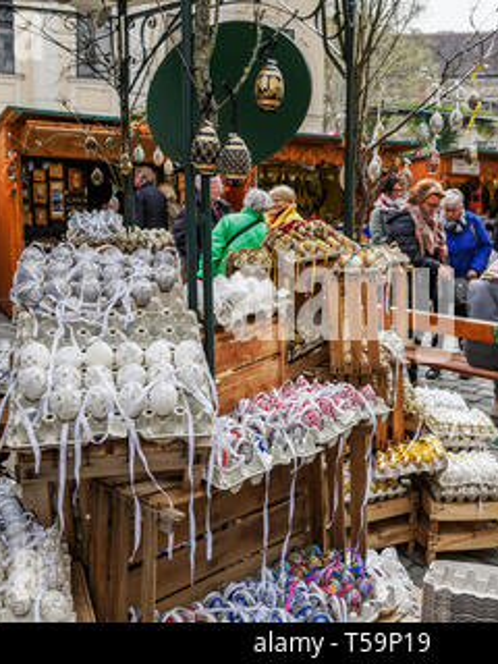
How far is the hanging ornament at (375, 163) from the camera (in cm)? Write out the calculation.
Edge pixels: (378, 149), (368, 178)
Physical span ≈ 21.2 cm
Apparent span = √((378 − 368)² + (178 − 149)²) = 31 px
Focal length ≈ 660 px
Depth = focal length × physical span ÷ apparent span = 660 × 21.2 ÷ 31 = 451.4 cm
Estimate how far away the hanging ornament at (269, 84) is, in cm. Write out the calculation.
Edge pixels: (271, 58), (271, 111)
Physical span ≈ 21.8 cm
Apparent span = 111 − 58 = 53 px
Depth = focal length × physical span ÷ apparent span = 660 × 21.8 ÷ 53 = 271.5 cm
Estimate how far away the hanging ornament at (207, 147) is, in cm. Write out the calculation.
Edge pixels: (209, 120), (201, 173)
Physical span ≈ 19.3 cm
Apparent span = √((209 − 201)² + (173 − 120)²) = 54 px
Depth = focal length × physical span ÷ apparent span = 660 × 19.3 ÷ 54 = 235.9 cm
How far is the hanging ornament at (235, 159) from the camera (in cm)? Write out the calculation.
Edge pixels: (235, 132), (235, 180)
Physical span ≈ 19.5 cm
Apparent span = 180 − 132 = 48 px
Depth = focal length × physical span ÷ apparent span = 660 × 19.5 ÷ 48 = 268.1 cm
